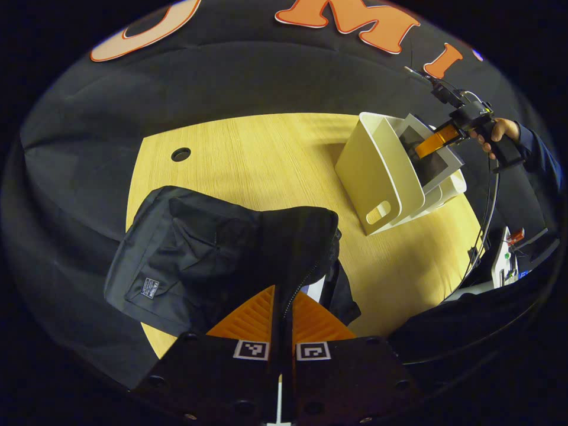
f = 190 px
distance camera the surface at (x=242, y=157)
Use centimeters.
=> 46.8 cm
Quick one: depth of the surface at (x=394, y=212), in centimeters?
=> 31.5 cm
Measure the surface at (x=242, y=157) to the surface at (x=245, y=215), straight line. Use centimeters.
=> 22.1 cm
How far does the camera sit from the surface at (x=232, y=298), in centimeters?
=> 27.2 cm
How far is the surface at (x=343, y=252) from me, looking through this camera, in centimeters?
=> 38.5 cm
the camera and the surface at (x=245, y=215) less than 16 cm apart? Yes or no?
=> no
